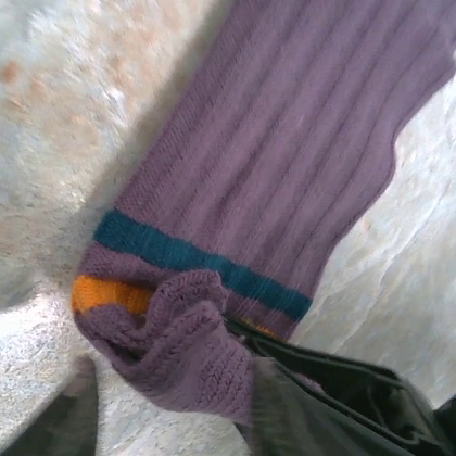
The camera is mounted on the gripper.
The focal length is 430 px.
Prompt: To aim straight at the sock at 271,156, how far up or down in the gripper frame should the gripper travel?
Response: up by 3.3 centimetres

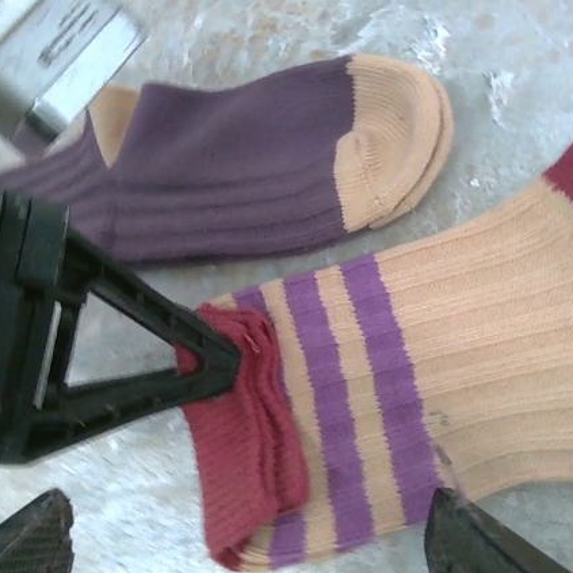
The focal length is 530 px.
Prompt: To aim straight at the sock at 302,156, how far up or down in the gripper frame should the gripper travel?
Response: up by 4.1 centimetres

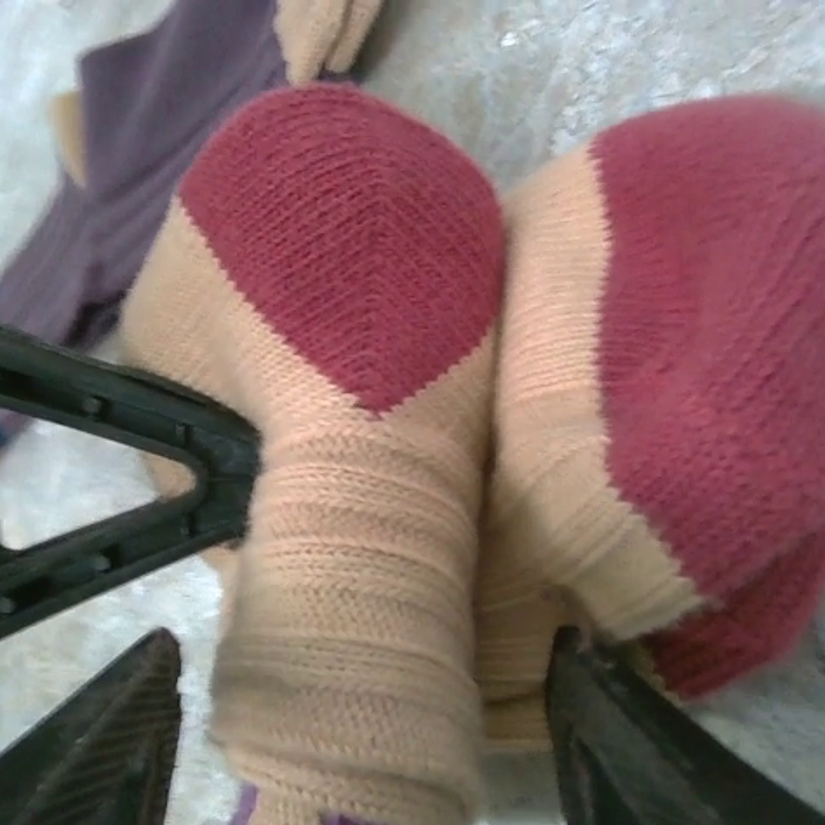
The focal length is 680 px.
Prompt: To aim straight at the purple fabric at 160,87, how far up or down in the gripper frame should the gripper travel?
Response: up by 7.3 centimetres

